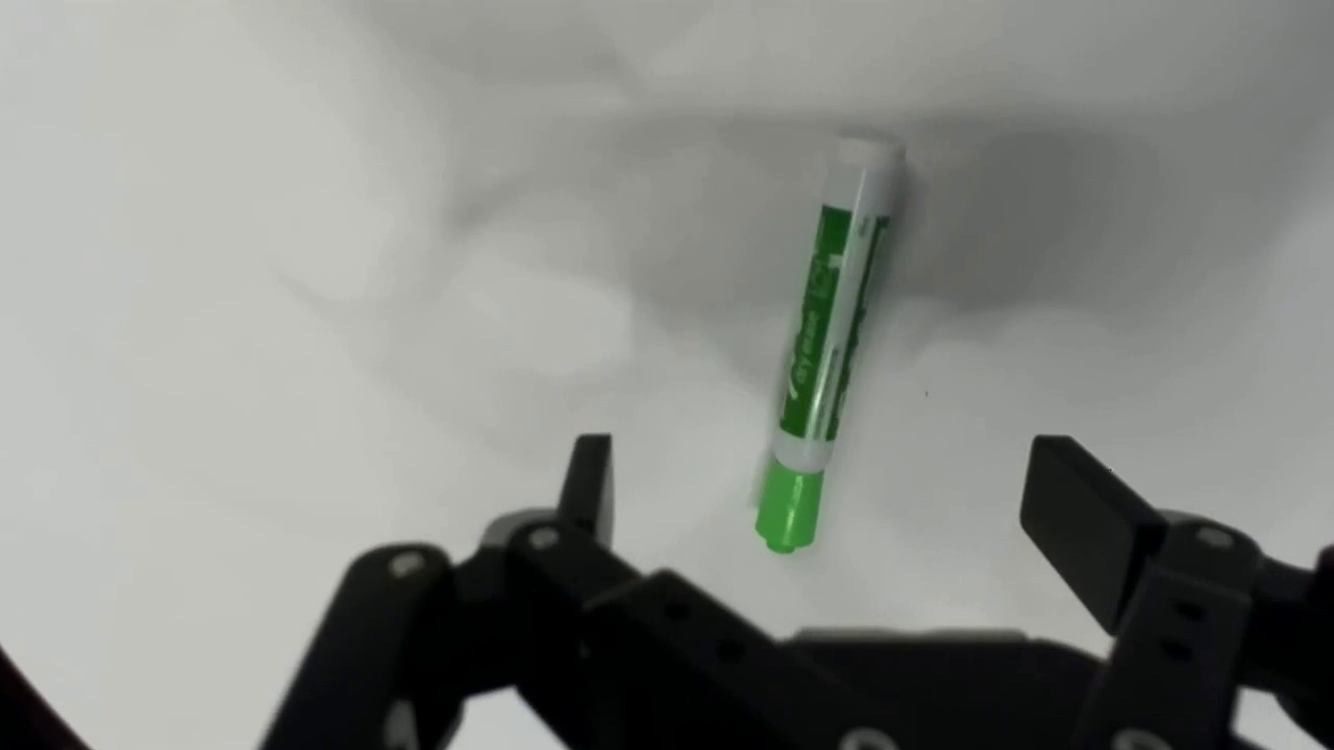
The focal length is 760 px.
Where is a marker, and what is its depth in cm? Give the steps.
Position in the image: (829, 323)
Edge pixels: (782, 553), (874, 141)
Apparent size = sqrt((874 - 782)^2 + (553 - 141)^2) = 422 px
Physical size: about 12.4 cm
Distance = focal length * physical size / apparent size = 760 * 12.4 / 422 = 22.3 cm
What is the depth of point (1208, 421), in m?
0.22
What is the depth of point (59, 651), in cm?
29.4
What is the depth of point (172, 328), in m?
0.24
